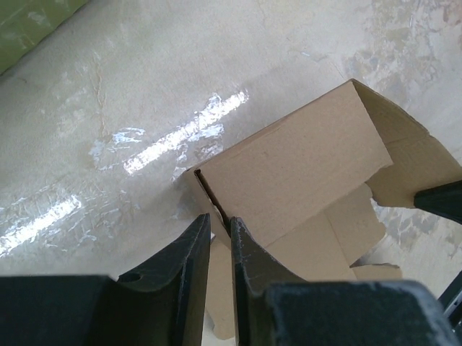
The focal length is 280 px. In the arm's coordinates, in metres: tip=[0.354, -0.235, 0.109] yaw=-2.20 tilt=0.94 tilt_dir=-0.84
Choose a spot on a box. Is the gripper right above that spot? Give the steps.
Box: at (300, 180)
Going straight down, the gripper lands at: (218, 221)
Offset right in the picture: about 0.048 m
Offset up in the picture: about 0.023 m
Picture right, in the arm's axes = (cos(yaw), sin(yaw)) = (cos(-2.20), sin(-2.20)) = (-0.589, -0.808)
Picture up, in the arm's axes = (-sin(yaw), cos(yaw)) = (0.808, -0.589)
Move = offset right * picture right + offset up * picture up = 0.048 * (-0.589, -0.808) + 0.023 * (0.808, -0.589) = (-0.010, -0.052) m
New position = tip + move = (0.354, -0.235) + (-0.010, -0.052) = (0.344, -0.287) m
Distance to move = sqrt((-0.010)^2 + (-0.052)^2) = 0.053 m
Lined up (within 0.02 m)? 0.053 >= 0.02, so no
